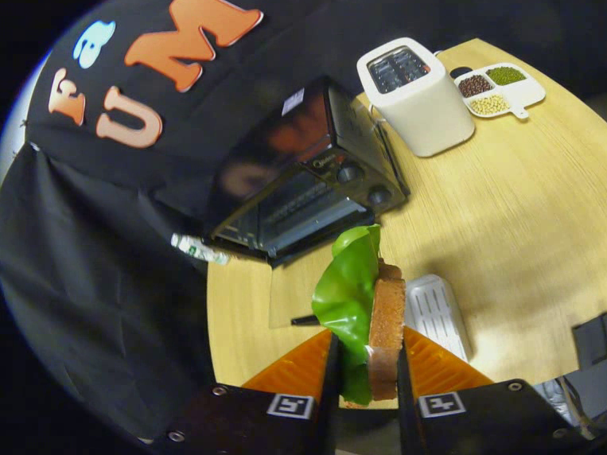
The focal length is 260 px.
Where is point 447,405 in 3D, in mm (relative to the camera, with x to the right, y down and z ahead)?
(39, 65, 53)

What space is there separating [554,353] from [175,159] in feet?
3.936

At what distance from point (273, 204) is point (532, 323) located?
535 millimetres

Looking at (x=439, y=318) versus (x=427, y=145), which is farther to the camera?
(x=427, y=145)

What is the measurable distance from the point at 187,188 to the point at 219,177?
0.710 m

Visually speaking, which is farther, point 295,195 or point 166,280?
point 166,280

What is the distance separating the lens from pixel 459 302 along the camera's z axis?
0.287 meters

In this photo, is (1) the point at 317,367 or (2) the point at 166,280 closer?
(1) the point at 317,367

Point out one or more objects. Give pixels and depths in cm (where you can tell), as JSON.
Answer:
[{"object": "toaster oven", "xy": [309, 173], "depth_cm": 30.7}, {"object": "sandwich", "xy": [368, 309]}, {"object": "desk", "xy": [547, 213], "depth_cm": 22.6}]

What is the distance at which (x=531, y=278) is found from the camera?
0.224 metres

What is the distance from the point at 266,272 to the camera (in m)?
0.600

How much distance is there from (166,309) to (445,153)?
3.693 ft

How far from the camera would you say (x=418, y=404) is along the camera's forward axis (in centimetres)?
5.8

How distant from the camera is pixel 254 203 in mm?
364

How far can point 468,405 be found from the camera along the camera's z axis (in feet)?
0.162

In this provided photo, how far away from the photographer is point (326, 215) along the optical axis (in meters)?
0.467

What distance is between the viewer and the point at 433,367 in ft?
0.275

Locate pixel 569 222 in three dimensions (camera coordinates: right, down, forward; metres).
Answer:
(0.328, -0.006, 0.199)
